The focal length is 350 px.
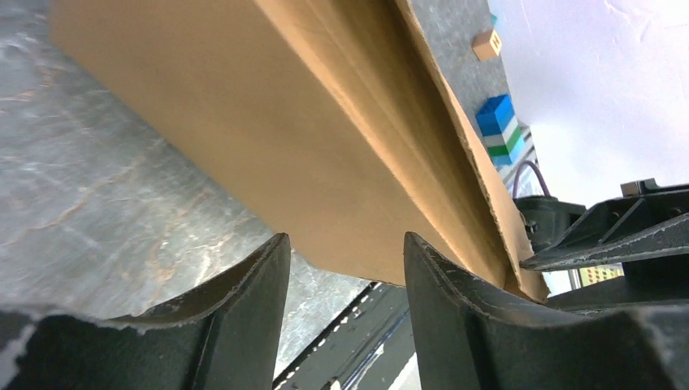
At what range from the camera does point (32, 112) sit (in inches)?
8.09

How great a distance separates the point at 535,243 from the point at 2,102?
0.469 meters

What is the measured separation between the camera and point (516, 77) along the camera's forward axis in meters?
0.661

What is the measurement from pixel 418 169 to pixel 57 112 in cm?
22.2

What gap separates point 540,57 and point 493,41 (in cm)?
14.1

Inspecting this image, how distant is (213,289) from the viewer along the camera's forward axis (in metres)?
0.087

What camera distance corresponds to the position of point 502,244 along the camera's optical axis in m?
0.189

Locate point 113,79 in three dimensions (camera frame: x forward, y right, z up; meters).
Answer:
(0.212, -0.145, 0.071)

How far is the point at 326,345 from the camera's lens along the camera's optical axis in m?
0.346

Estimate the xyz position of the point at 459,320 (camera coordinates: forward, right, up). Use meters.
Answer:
(0.074, 0.023, -0.026)

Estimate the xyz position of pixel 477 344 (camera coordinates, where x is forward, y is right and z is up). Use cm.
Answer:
(6.4, 2.3, -2.7)

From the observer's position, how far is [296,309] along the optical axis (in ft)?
1.061

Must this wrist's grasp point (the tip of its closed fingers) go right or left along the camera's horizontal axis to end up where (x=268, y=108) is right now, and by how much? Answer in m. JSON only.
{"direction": "left", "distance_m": 0.033}

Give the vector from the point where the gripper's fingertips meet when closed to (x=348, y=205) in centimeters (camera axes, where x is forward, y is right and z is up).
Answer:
(3.7, 0.1, 1.4)

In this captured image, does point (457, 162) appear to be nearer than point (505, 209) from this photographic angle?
Yes

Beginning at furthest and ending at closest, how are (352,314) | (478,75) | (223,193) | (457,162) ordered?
(478,75) → (352,314) → (223,193) → (457,162)

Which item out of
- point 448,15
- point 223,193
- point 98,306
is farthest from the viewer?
point 448,15

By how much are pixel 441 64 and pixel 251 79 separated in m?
0.414

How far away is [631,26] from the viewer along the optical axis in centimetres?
51.9

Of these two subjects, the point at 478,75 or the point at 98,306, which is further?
the point at 478,75

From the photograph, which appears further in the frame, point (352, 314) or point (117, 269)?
point (352, 314)

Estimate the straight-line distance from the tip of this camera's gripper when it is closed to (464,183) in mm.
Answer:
64

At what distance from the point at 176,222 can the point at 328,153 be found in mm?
160

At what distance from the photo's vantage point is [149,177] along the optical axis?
0.806 ft

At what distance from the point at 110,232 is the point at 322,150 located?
16.9cm

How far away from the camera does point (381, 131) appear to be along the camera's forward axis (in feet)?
0.448

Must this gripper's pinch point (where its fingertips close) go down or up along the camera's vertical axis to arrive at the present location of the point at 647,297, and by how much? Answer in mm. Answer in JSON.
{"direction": "down", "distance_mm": 30}
